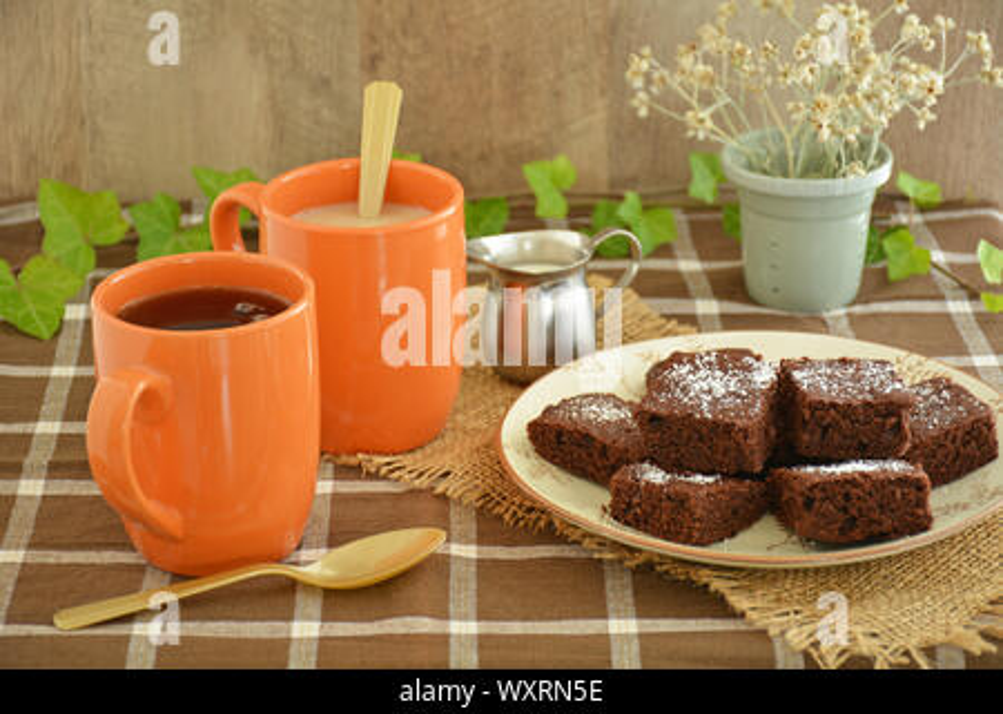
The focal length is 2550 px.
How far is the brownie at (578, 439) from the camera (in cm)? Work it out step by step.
Edges: (528, 437), (642, 438)
Physical span ≈ 4.6 cm
Span in the image = √((642 − 528)² + (438 − 437)²) = 114 px
Depth = focal length × physical span / span in the image = 2550 × 4.6 / 114 = 102.9 cm
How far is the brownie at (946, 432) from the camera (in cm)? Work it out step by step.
Edges: (937, 376), (937, 487)
Physical span ≈ 4.4 cm
Span in the image = 487 − 376 = 111 px
Depth = focal length × physical span / span in the image = 2550 × 4.4 / 111 = 101.1 cm
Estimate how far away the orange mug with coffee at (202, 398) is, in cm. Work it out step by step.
Edges: (202, 251), (202, 575)
Physical span ≈ 12.1 cm
Span in the image = 575 − 251 = 324 px
Depth = focal length × physical span / span in the image = 2550 × 12.1 / 324 = 95.2 cm
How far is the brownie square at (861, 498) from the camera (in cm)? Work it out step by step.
Edges: (773, 511), (930, 496)
Physical span ≈ 6.0 cm
Span in the image = √((930 − 773)² + (511 − 496)²) = 158 px
Depth = focal length × physical span / span in the image = 2550 × 6.0 / 158 = 96.8 cm
